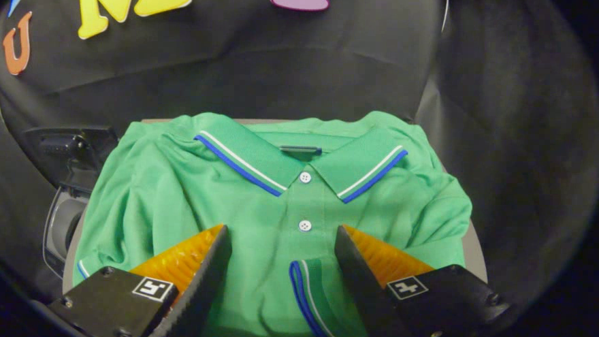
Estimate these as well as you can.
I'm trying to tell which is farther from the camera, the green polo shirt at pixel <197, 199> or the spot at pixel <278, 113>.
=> spot at pixel <278, 113>
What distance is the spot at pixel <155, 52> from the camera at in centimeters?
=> 38.5
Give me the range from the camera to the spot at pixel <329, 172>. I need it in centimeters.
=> 17.0
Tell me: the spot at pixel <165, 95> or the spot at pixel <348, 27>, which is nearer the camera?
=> spot at pixel <348, 27>
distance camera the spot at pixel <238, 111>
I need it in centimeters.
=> 61.4
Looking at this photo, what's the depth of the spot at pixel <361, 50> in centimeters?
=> 46.3
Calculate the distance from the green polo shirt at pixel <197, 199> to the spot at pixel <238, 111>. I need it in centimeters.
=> 51.7
